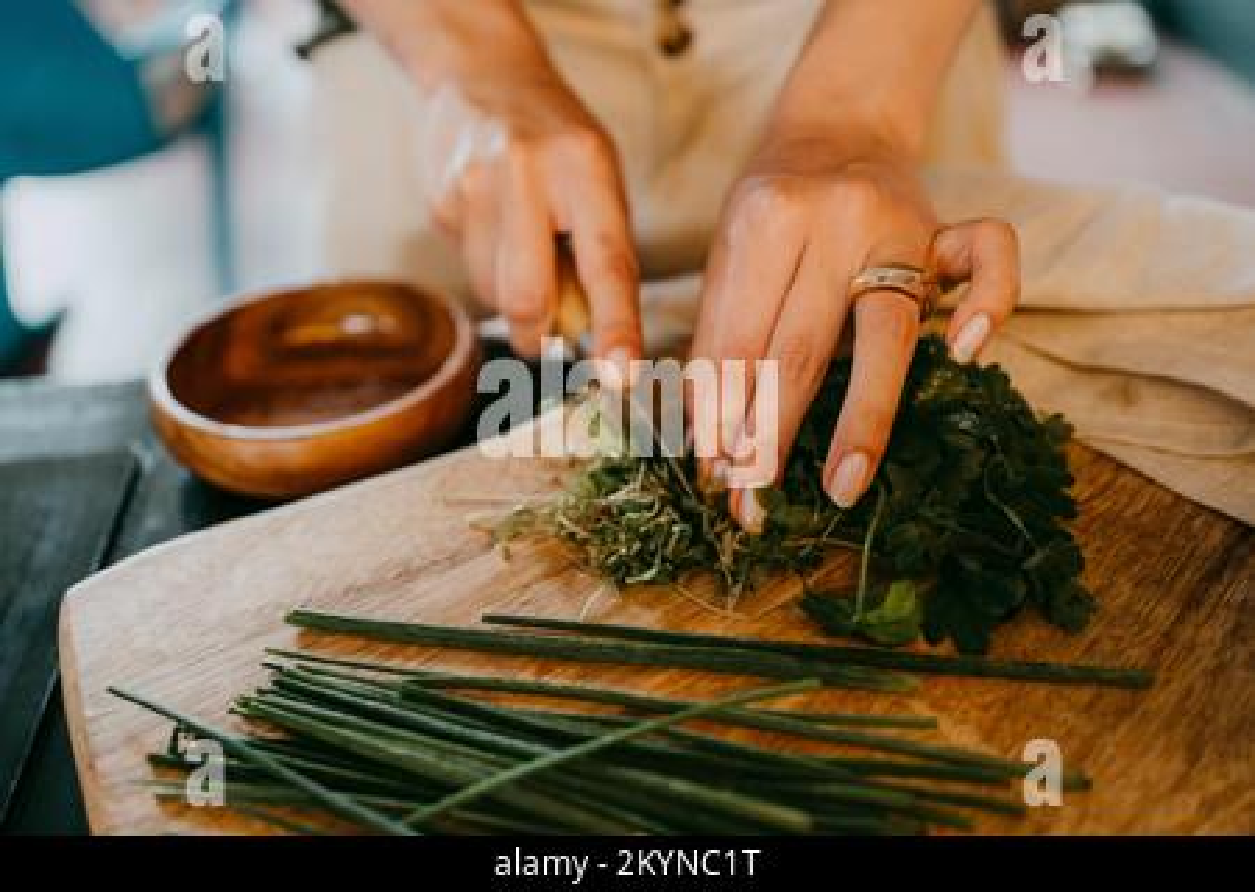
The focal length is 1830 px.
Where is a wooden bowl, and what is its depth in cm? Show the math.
Pixel: (316, 386)
Edge pixels: (154, 419), (478, 352)
Size in the image = √((478 - 154)² + (419 - 352)²) = 331 px
Actual size ≈ 9.8 cm
Distance = focal length · actual size / size in the image = 1830 · 9.8 / 331 = 54.2 cm
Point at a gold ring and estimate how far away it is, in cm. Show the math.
Pixel: (899, 285)
Edge pixels: (854, 277), (935, 291)
Size in the image = √((935 - 854)² + (291 - 277)²) = 82 px
Actual size ≈ 2.1 cm
Distance = focal length · actual size / size in the image = 1830 · 2.1 / 82 = 46.9 cm
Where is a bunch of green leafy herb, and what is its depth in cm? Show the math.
Pixel: (907, 522)
Edge pixels: (500, 528), (1075, 511)
Size in the image = √((1075 - 500)² + (528 - 511)²) = 575 px
Actual size ≈ 14.0 cm
Distance = focal length · actual size / size in the image = 1830 · 14.0 / 575 = 44.6 cm
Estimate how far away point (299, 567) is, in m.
0.47
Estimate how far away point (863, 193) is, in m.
0.48
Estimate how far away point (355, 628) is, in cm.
44.1
